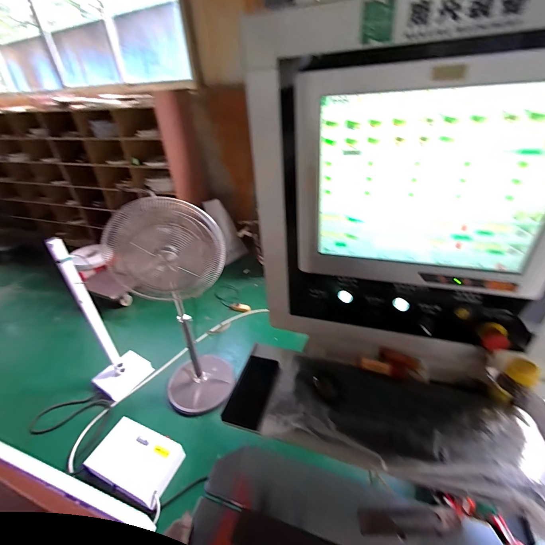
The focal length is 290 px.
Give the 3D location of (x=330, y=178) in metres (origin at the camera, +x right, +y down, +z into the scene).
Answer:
(0.101, -0.165, 0.500)

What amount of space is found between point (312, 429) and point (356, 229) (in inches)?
14.66

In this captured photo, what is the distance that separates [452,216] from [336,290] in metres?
0.253

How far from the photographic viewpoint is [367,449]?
492 millimetres

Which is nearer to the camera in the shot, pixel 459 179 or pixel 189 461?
pixel 459 179

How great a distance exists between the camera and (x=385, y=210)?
0.493 meters

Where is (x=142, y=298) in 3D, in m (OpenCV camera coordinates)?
(-1.216, 0.243, 2.662)

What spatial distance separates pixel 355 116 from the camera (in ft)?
1.440

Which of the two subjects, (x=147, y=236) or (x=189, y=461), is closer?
(x=147, y=236)

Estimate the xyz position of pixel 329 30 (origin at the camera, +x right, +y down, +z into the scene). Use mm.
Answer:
(79, -333, 393)

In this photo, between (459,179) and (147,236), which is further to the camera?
(147,236)

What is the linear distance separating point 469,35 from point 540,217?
0.275m

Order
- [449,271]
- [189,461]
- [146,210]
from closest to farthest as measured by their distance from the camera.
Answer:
1. [449,271]
2. [146,210]
3. [189,461]

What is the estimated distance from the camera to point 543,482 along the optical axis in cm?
41.9

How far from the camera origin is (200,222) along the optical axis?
1.249 metres

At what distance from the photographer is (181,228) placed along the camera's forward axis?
1.240 metres

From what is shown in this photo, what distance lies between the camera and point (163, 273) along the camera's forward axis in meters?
1.371

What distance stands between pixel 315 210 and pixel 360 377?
13.57 inches

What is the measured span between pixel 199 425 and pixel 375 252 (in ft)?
5.629

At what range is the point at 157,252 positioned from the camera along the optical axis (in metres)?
1.210

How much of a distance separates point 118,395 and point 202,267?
1216mm

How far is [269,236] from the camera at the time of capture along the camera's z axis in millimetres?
597

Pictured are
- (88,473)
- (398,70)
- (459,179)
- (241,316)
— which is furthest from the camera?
(241,316)
